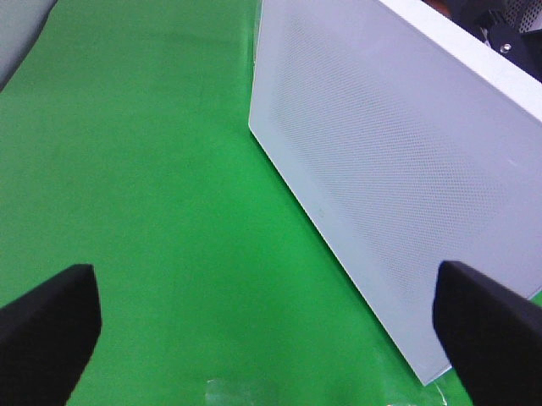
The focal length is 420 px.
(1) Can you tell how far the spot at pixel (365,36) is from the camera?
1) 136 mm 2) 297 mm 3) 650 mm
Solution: 2
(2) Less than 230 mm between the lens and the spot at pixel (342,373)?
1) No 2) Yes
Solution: 1
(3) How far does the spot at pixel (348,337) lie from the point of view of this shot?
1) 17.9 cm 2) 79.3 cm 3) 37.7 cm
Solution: 3
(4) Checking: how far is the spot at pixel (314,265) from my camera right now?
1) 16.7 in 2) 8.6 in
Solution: 1
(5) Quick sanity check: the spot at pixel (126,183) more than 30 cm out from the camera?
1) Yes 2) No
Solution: 1
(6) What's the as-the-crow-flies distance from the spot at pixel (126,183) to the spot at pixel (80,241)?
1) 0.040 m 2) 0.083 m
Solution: 2
